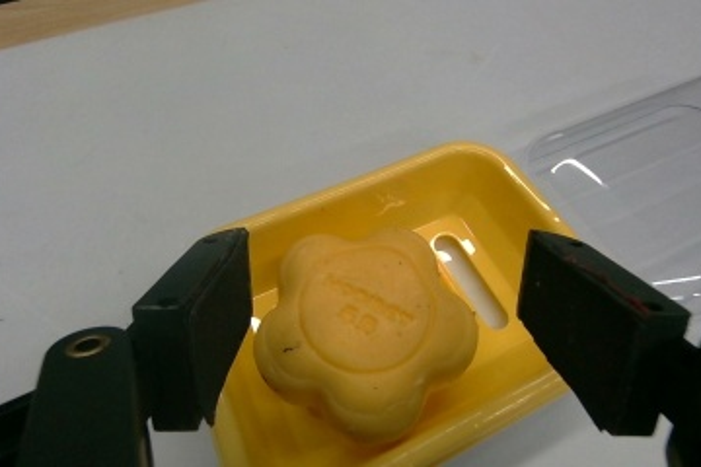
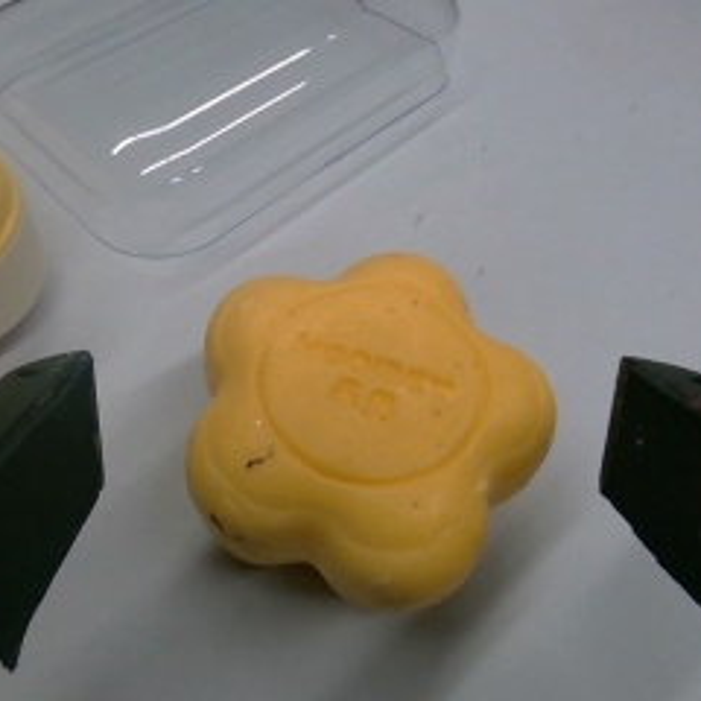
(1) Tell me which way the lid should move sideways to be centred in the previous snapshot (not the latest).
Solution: left
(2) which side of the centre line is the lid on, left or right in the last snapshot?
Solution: left
